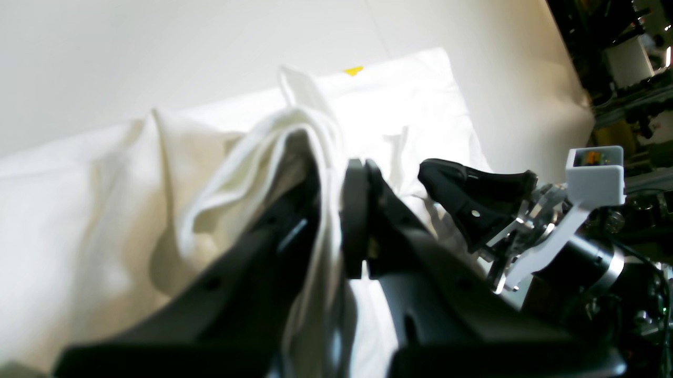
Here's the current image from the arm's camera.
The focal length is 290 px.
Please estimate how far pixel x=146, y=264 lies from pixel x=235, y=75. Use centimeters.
12.9 cm
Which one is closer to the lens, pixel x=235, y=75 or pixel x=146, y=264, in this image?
pixel x=146, y=264
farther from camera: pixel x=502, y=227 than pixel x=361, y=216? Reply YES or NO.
YES
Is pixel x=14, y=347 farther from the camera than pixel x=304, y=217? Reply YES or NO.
YES
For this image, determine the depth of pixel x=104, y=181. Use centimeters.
14.0 cm
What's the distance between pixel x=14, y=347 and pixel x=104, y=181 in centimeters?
7.5 cm
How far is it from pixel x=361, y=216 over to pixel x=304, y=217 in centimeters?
2.0 cm
